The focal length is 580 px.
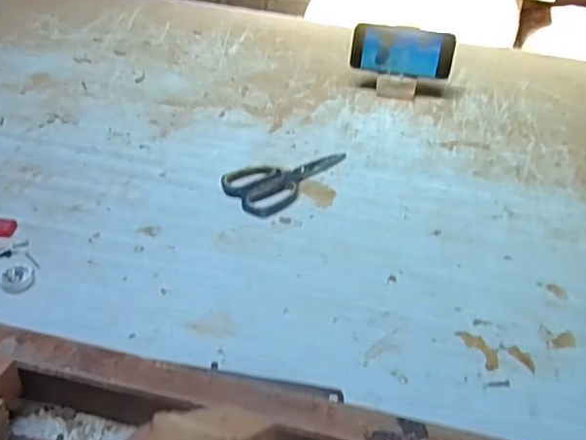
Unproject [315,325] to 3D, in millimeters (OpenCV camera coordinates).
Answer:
(22, 101, 565)

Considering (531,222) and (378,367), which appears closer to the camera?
(378,367)

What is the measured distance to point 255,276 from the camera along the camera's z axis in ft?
2.003

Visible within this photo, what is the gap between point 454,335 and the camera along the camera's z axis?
22.46 inches

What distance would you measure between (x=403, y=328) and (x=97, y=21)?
864 millimetres

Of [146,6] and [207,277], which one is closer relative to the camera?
[207,277]

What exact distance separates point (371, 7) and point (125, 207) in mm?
1408

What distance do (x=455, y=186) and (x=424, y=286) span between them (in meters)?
0.197

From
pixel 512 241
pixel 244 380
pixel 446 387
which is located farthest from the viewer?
pixel 512 241

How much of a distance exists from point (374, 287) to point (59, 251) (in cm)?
33.8

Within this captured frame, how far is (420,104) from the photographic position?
94.3cm

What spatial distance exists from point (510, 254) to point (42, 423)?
513 mm

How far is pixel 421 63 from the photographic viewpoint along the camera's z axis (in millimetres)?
926

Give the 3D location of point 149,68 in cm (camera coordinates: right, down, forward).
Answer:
(-24.4, -25.8, 96.0)

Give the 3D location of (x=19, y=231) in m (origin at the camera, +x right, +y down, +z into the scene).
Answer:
(-0.301, 0.012, 0.629)

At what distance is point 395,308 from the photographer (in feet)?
1.949

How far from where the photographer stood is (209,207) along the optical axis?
0.688 m

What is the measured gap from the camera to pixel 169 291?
0.588 metres

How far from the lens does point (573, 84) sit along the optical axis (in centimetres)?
108.2

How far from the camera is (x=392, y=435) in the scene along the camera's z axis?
42.9cm

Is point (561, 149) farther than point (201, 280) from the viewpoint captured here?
Yes

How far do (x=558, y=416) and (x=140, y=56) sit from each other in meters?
0.828

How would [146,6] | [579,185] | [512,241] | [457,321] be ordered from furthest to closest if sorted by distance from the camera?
[146,6], [579,185], [512,241], [457,321]
